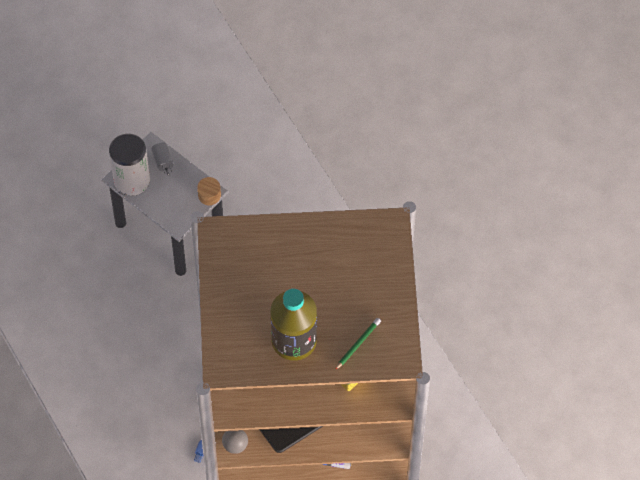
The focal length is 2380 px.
Give your best guess for how wide the can seen at (129,164) is.
about 0.07m
How far does the camera sit from the plug seen at (162,157)?
about 4.33m
Looking at this photo, what's the depth of the ball?
about 3.88m
